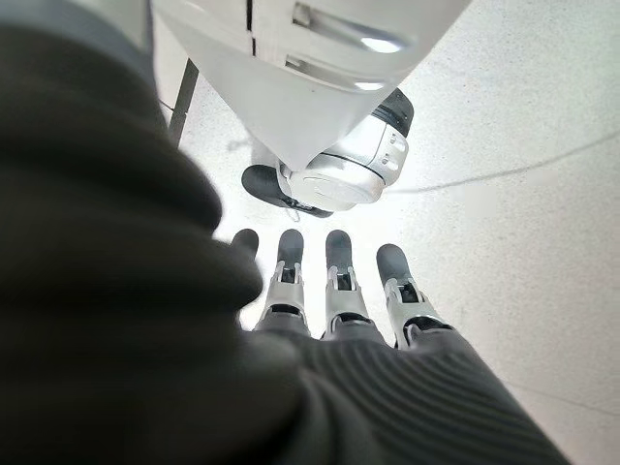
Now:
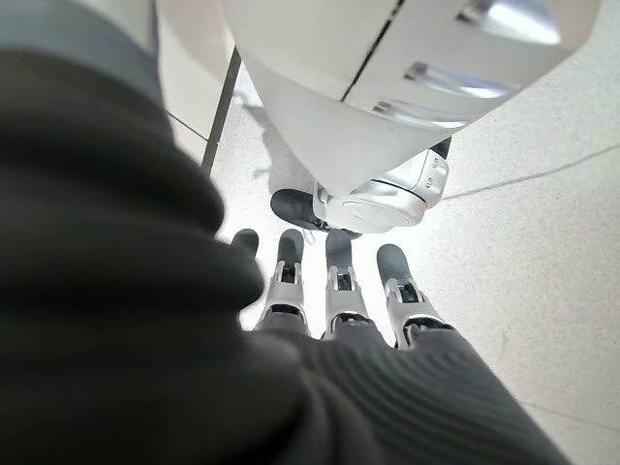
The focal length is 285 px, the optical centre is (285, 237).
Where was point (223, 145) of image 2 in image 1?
[191, 116]
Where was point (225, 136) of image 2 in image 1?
[194, 106]
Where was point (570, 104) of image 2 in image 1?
[540, 87]
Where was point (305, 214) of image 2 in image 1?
[276, 191]
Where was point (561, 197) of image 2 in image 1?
[524, 180]
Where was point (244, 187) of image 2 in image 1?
[215, 162]
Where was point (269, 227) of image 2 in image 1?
[241, 204]
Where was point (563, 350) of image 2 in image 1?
[516, 324]
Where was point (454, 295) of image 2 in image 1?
[419, 273]
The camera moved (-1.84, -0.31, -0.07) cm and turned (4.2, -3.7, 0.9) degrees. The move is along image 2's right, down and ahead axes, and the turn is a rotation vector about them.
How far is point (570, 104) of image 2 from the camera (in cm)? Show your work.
Same point in image 1: (540, 87)
Lens distortion: too large to triangulate
Depth ≈ 49.1 cm
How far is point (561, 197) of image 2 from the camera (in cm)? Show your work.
Same point in image 1: (524, 180)
Lens distortion: small
With the camera's turn undone = (524, 180) rotated by (-4.2, 3.7, -0.9) degrees = (553, 195)
Shift in x = 553 - 561 = -8 px, too small to triangulate
Depth ≈ 50.1 cm
